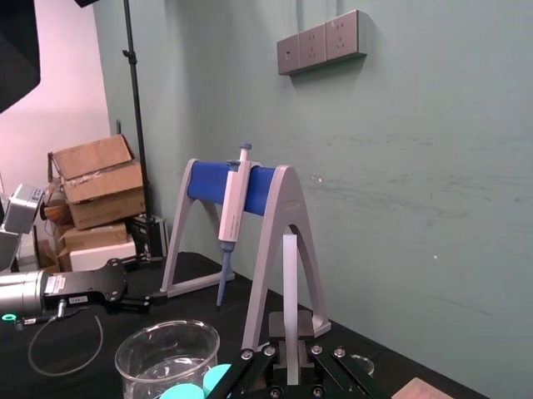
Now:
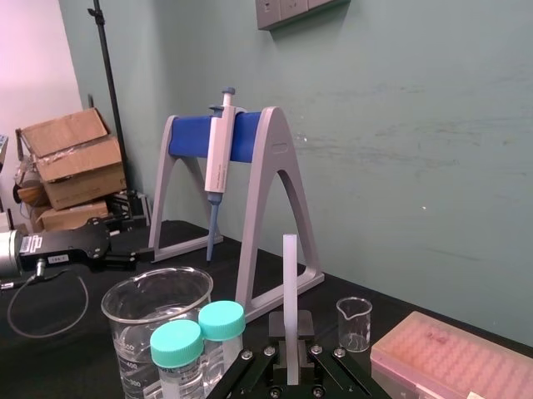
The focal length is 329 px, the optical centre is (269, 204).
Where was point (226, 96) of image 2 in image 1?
[243, 150]
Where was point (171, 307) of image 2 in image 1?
[180, 357]
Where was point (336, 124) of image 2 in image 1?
[350, 168]
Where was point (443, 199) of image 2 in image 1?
[454, 250]
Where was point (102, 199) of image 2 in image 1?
[122, 221]
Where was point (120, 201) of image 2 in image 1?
[139, 224]
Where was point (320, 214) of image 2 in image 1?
[332, 254]
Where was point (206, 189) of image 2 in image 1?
[220, 237]
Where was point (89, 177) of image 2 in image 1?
[111, 200]
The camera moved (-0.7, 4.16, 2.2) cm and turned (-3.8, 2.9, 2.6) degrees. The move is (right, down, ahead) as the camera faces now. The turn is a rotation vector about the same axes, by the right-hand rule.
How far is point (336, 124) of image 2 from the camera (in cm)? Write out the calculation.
Match in image 1: (350, 168)
Lens distortion: small
With the camera's turn undone = (350, 168) rotated by (3.8, -2.9, -2.6) degrees = (331, 143)
Parallax in y = 143 − 124 = 19 px
Pixels from centre = 143 − 204 = -61 px
Depth = (focal length × move down − pixels from centre × move ahead) / parallax = (329 × 4.16 − (-61) × 2.2) / 19 = (1368.64 − (-134.2)) / 19 = 1502.84 / 19 = 79.1 cm
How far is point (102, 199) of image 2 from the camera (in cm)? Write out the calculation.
Match in image 1: (122, 221)
Lens distortion: small
With the camera's turn undone = (122, 221) rotated by (3.8, -2.9, -2.6) degrees = (102, 206)
Parallax in y = 206 − 199 = 7 px, too small to triangulate
Estimated depth ≈ 179.0 cm
